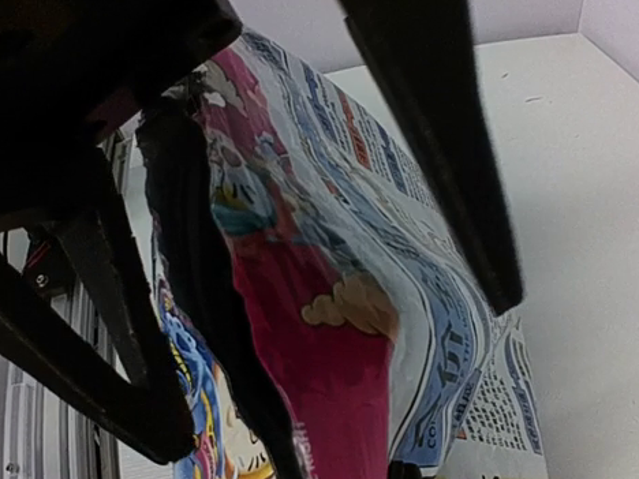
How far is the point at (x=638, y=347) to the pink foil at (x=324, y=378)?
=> ~0.369 m
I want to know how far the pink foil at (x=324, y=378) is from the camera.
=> The camera is 0.067 m from the pink foil at (x=324, y=378).
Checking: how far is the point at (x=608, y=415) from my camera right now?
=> The camera is 0.291 m from the point at (x=608, y=415).
